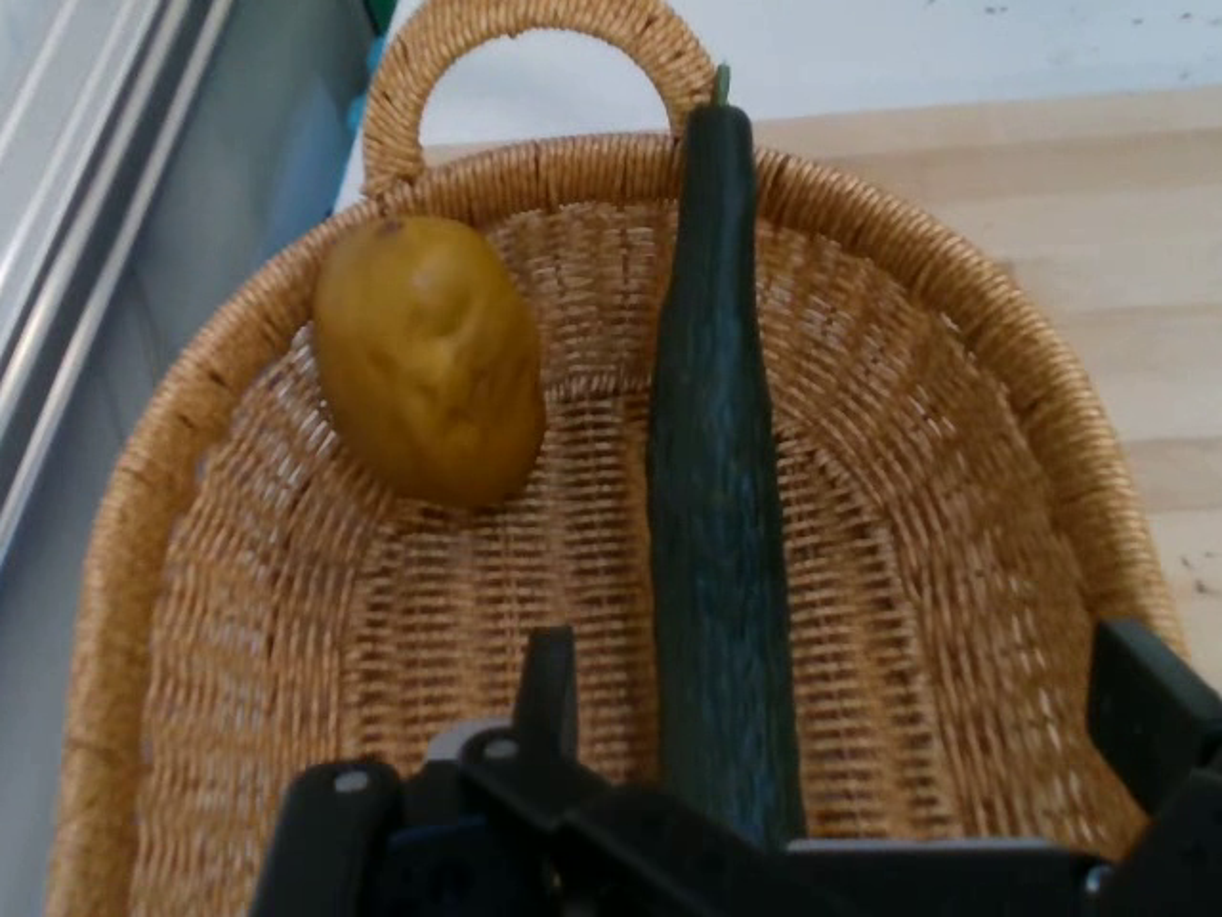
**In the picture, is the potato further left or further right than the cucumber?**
Left

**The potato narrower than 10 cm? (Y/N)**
Y

